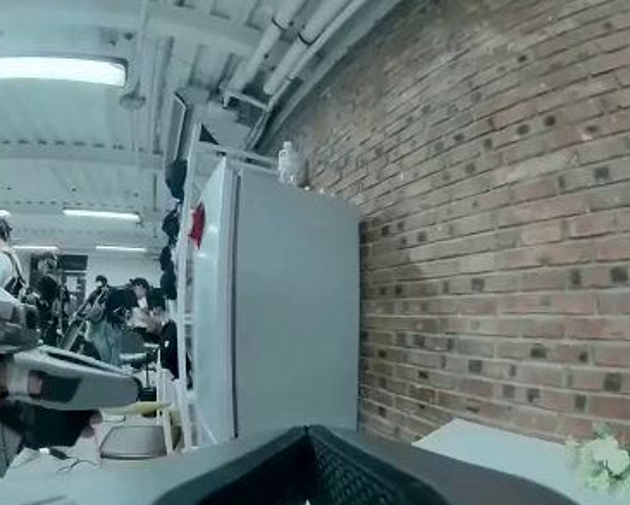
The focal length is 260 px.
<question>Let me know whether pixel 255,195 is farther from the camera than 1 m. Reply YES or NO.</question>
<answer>NO</answer>
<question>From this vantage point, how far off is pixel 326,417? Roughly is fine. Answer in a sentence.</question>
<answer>The distance between the camera and pixel 326,417 comes out to 0.80 m.</answer>
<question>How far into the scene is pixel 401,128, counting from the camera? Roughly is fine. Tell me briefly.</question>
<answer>Along the camera's viewing axis, pixel 401,128 is 0.99 m out.</answer>
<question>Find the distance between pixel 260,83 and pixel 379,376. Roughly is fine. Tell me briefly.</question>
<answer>The straight-line distance between pixel 260,83 and pixel 379,376 is 1.97 m.</answer>
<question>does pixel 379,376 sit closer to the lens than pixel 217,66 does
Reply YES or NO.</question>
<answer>YES</answer>
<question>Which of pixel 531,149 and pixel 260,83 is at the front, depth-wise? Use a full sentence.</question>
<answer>When pixel 531,149 and pixel 260,83 are compared by distance to the camera, the closer is pixel 531,149.</answer>
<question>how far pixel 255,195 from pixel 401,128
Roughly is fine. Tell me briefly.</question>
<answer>The distance of pixel 255,195 from pixel 401,128 is about 0.64 m.</answer>
